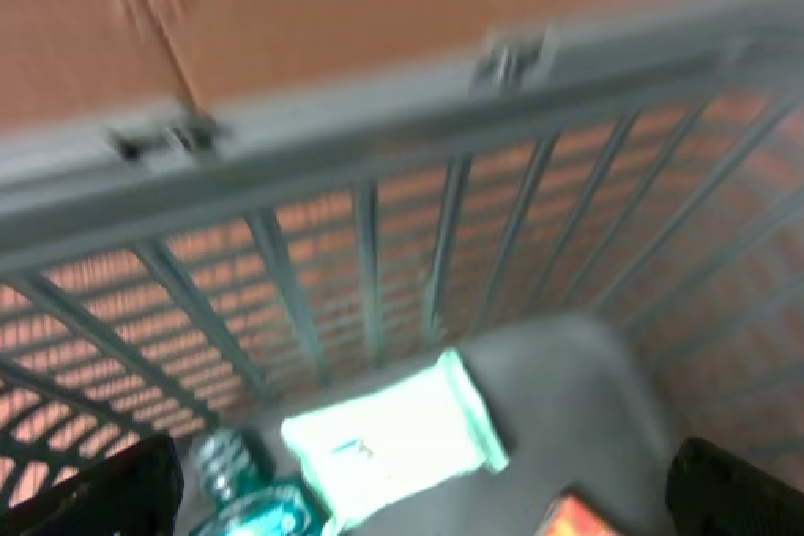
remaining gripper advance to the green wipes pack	170 millimeters.
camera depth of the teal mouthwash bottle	285 millimeters.
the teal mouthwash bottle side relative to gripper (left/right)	Left.
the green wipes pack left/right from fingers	7 millimeters left.
